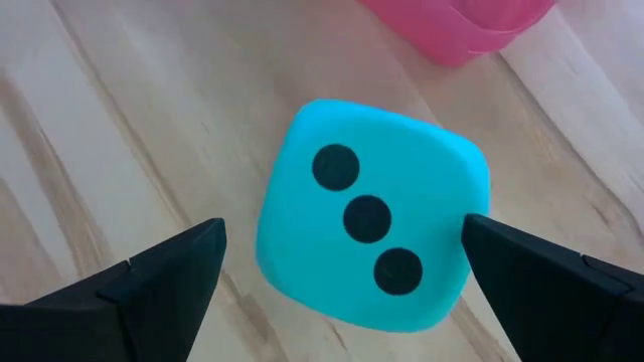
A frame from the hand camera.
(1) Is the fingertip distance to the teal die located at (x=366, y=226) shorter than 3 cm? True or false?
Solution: True.
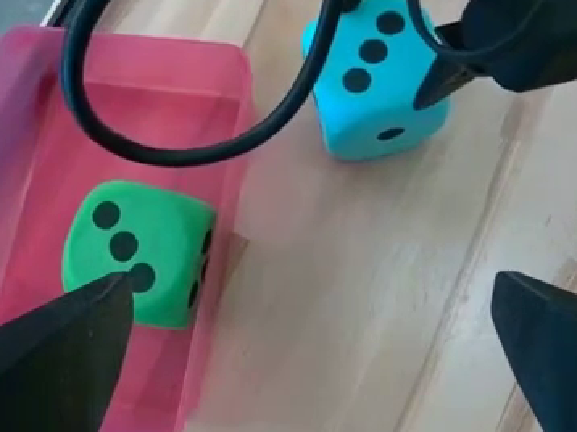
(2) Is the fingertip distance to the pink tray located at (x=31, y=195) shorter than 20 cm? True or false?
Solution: False.
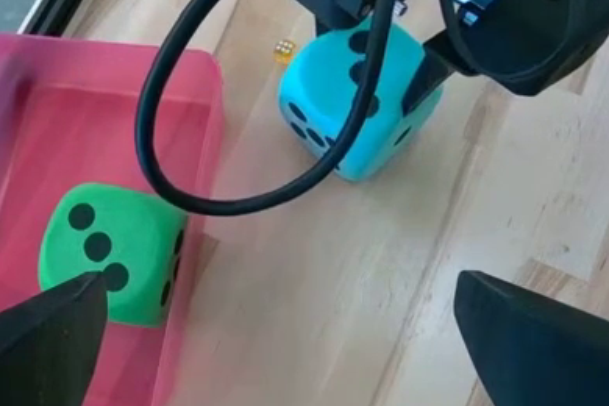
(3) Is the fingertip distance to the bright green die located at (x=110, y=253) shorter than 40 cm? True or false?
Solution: True.
